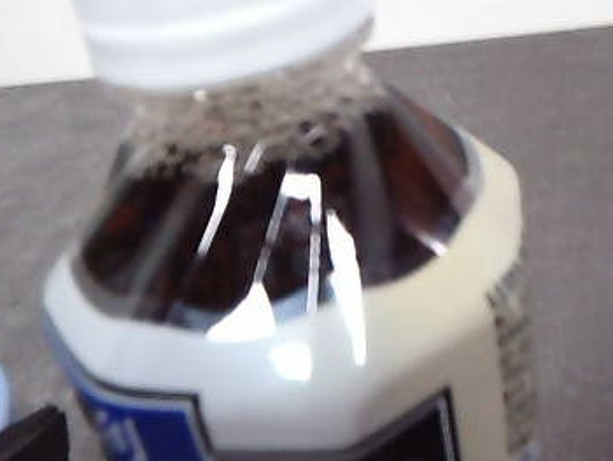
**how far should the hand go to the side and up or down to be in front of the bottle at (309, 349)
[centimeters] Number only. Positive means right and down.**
-0.6, -3.1

